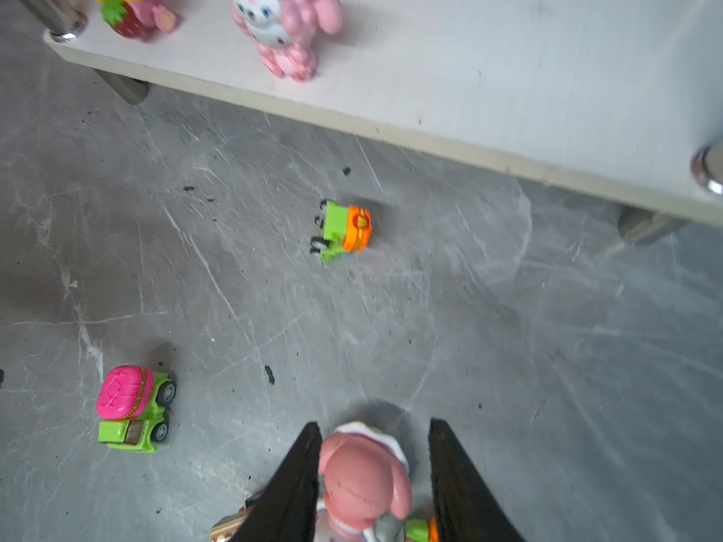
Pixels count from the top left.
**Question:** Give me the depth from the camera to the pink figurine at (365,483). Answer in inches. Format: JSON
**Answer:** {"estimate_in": 6.5}

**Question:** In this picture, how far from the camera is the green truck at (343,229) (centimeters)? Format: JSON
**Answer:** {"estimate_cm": 19.7}

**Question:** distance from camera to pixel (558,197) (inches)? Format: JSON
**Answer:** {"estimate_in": 8.8}

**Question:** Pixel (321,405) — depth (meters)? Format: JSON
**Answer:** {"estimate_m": 0.211}

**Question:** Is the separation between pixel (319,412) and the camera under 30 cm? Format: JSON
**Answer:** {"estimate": true}

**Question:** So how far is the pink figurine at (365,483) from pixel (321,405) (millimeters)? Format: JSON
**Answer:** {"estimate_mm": 58}

